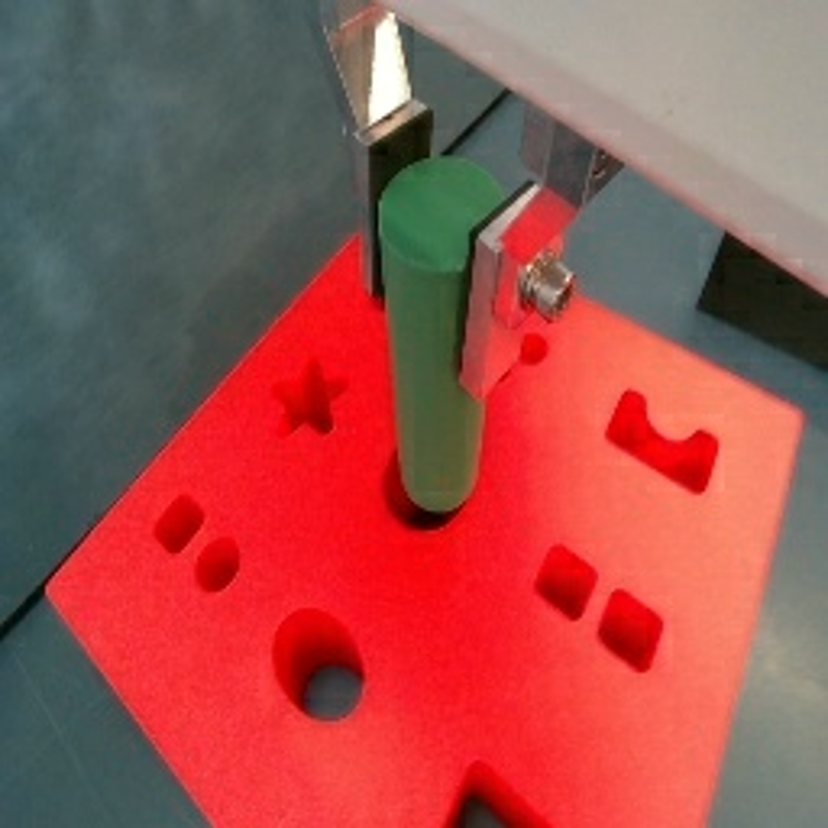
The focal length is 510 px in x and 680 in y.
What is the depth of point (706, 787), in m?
0.155
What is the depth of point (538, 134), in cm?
9.6
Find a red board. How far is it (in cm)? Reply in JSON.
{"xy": [570, 648], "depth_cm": 17.7}
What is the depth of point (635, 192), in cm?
37.8
